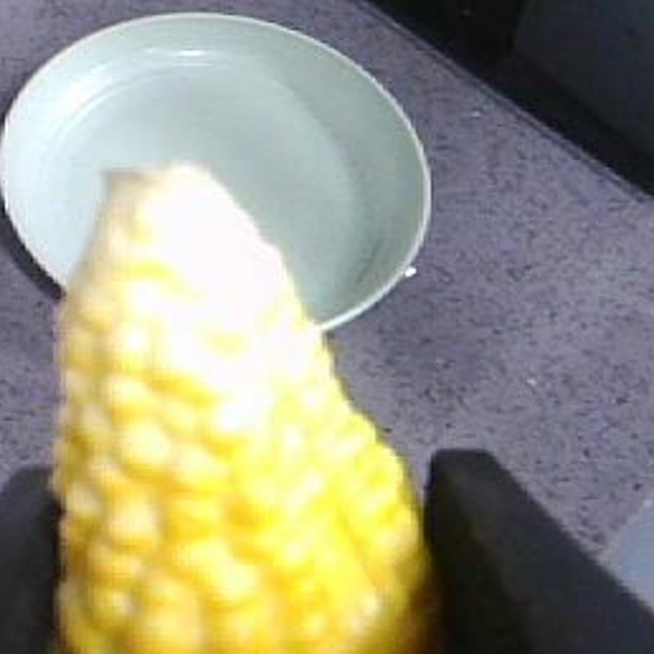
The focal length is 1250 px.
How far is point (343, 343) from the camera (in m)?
0.554
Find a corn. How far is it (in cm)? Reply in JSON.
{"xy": [249, 599], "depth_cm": 9.7}
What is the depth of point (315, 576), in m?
0.099
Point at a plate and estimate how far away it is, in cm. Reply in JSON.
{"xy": [242, 97], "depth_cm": 63.1}
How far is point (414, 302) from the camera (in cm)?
57.2
